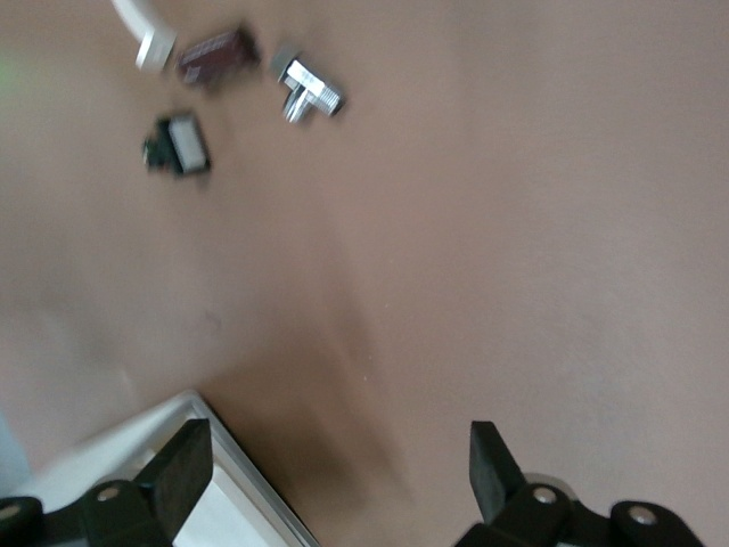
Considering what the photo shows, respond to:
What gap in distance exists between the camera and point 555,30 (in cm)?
26.9

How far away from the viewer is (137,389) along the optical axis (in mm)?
564

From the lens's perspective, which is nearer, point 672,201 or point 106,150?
point 672,201

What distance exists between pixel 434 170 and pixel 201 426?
0.813ft

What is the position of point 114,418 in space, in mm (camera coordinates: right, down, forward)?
(-353, 195, 609)

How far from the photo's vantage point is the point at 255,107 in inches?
14.11

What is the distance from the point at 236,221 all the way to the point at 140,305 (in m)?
0.18

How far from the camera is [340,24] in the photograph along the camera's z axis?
311mm

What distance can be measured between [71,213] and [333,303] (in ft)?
1.04

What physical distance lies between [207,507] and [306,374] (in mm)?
187

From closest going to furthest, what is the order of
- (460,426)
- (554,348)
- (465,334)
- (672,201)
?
(672,201), (554,348), (465,334), (460,426)

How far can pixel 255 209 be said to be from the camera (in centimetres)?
39.6

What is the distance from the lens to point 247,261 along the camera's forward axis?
0.42 meters

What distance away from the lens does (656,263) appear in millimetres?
300

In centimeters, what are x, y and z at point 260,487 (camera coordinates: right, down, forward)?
(-13.1, 25.3, 53.1)

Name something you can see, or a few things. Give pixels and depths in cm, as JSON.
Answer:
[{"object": "switch", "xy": [175, 145], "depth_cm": 36.6}, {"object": "metal fitting", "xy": [308, 89], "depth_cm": 32.0}]

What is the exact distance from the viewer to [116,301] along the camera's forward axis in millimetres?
511

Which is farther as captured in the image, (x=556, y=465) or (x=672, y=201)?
(x=556, y=465)
